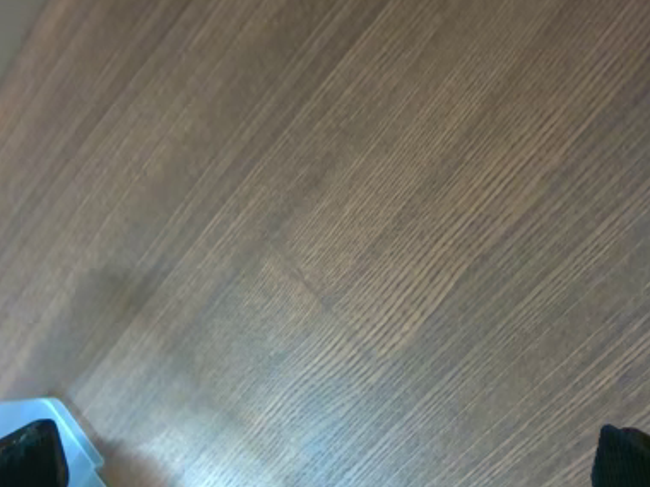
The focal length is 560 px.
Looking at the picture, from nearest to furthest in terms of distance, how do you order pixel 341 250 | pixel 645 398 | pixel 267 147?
pixel 645 398 < pixel 341 250 < pixel 267 147

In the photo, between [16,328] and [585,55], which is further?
[16,328]

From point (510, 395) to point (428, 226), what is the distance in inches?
3.88

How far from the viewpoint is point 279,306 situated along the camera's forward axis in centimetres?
33.9

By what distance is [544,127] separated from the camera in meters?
0.284

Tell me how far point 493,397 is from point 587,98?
0.527 ft

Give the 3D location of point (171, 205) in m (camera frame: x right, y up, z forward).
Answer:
(-0.102, 0.025, 0.377)

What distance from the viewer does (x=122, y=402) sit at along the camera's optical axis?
383 millimetres

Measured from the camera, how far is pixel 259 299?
34.5 cm

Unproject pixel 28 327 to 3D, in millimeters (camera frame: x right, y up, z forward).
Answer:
(-224, -63, 425)

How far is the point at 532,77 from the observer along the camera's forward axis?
0.288 metres

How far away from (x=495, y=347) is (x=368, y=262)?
0.083m

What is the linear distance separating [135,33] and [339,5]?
0.157 meters

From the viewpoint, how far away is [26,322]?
1.395ft

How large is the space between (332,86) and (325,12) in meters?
0.047

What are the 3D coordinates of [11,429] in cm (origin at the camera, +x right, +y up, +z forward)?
(-19.9, -11.8, 35.6)

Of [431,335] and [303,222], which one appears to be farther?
[303,222]

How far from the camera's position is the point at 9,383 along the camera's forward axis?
1.406ft

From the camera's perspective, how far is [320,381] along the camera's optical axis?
325 millimetres

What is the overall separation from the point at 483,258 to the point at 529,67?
4.10 inches

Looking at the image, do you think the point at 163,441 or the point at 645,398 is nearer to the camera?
the point at 645,398

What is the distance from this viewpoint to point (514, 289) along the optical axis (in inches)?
11.20

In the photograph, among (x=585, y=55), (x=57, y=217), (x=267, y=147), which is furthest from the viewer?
(x=57, y=217)
